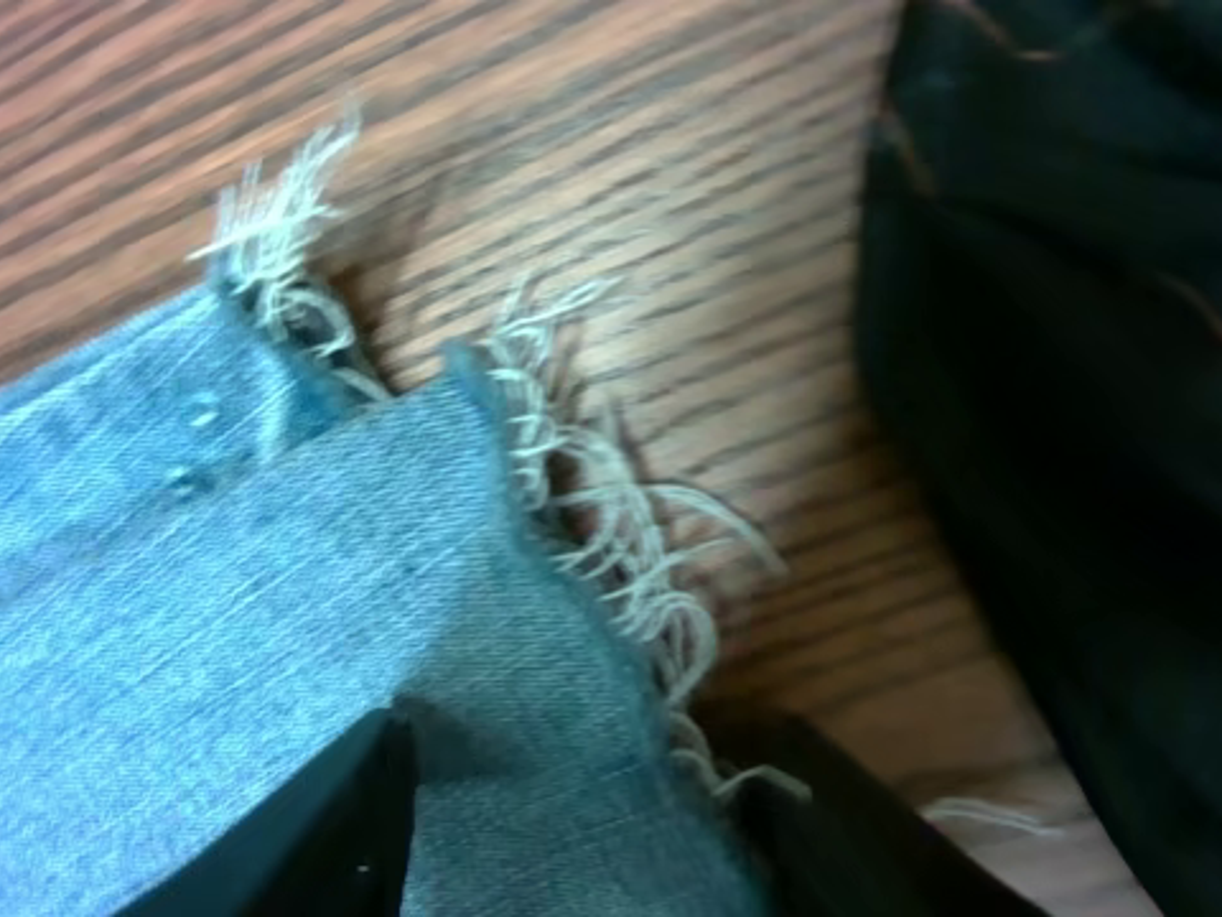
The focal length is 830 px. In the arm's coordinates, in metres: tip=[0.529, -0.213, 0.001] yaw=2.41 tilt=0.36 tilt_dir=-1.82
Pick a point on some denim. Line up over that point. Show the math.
Denim: at (184, 556)
Going straight down, the gripper lands at: (581, 752)
Offset right in the image ≈ -0.050 m
Offset up in the image ≈ 0.021 m
Image right, in the arm's axes = (cos(yaw), sin(yaw)) = (cos(2.41), sin(2.41)) = (-0.744, 0.668)
Image up, in the arm's axes = (-sin(yaw), cos(yaw)) = (-0.668, -0.744)
Move = offset right · image right + offset up · image up = -0.050 · (-0.744, 0.668) + 0.021 · (-0.668, -0.744) = (0.023, -0.049) m
Target = tip + move = (0.529, -0.213) + (0.023, -0.049) = (0.552, -0.262) m
Length of the move = √(0.023² + (-0.049)²) = 0.054 m
Lined up before the move (within 0.02 m)? 0.054 ≥ 0.02, so no
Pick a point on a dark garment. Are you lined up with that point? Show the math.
Dark garment: at (1134, 291)
Going straight down, the gripper lands at: (581, 752)
Offset right in the image ≈ 0.053 m
Offset up in the image ≈ 0.052 m
Image right, in the arm's axes = (cos(yaw), sin(yaw)) = (cos(2.41), sin(2.41)) = (-0.744, 0.668)
Image up, in the arm's axes = (-sin(yaw), cos(yaw)) = (-0.668, -0.744)
Move = offset right · image right + offset up · image up = 0.053 · (-0.744, 0.668) + 0.052 · (-0.668, -0.744) = (-0.074, -0.003) m
Target = tip + move = (0.529, -0.213) + (-0.074, -0.003) = (0.455, -0.216) m
Length of the move = √((-0.074)² + (-0.003)²) = 0.074 m
Lined up (within 0.02 m)? 0.074 ≥ 0.02, so no
